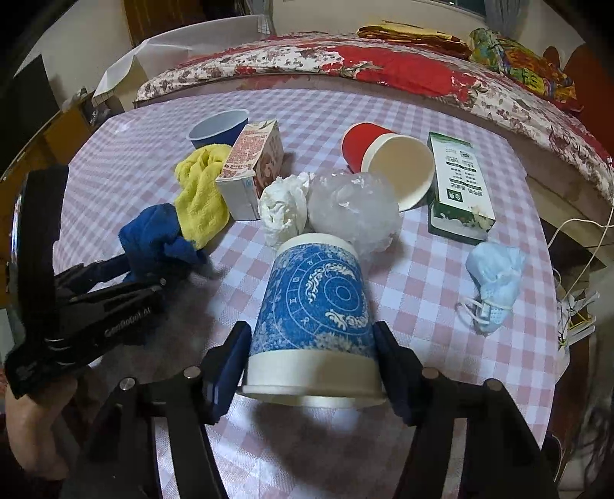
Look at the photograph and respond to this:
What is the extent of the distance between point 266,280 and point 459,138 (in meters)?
0.352

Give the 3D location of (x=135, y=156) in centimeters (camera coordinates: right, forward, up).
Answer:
(-35.2, 34.0, 21.7)

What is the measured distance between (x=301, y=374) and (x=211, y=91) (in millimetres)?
730

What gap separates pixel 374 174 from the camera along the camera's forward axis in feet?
0.456

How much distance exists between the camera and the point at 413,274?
167 mm

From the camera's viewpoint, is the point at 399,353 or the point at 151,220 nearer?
the point at 399,353

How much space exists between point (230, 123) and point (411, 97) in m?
0.350

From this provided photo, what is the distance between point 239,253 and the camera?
0.193 metres

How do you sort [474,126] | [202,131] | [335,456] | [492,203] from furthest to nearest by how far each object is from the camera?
1. [474,126]
2. [202,131]
3. [492,203]
4. [335,456]

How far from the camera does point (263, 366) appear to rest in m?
0.081

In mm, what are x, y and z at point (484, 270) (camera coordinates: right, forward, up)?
(125, 135, -4)

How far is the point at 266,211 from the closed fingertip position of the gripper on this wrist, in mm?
84

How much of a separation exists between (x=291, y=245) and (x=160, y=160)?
33.8 cm

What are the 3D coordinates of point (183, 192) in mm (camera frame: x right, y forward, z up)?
(-110, 177, 62)

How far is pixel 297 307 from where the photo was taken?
9.5cm

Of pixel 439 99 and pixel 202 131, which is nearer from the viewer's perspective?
pixel 202 131

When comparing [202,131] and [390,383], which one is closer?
[390,383]

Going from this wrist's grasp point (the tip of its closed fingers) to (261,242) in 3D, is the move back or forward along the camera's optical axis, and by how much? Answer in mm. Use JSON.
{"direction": "forward", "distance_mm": 68}

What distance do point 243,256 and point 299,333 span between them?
12.1cm

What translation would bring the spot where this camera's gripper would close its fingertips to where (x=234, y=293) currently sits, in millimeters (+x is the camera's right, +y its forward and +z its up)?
(-59, 44, 14)

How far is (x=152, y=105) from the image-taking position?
527mm

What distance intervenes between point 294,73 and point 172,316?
1.753 feet

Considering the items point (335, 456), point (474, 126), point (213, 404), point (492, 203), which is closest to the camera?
point (213, 404)

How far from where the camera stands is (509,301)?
0.114m

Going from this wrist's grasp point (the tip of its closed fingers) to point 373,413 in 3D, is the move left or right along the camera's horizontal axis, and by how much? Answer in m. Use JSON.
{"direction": "right", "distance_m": 0.038}

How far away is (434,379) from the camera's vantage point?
6.7 centimetres

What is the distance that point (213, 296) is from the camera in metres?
0.174
